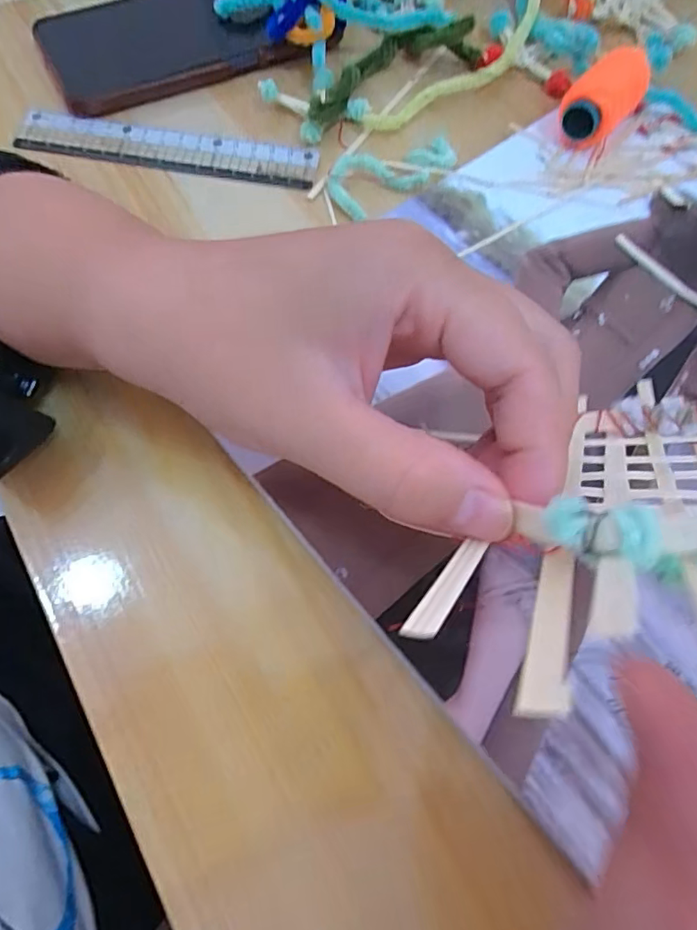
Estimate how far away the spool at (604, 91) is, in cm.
28.6
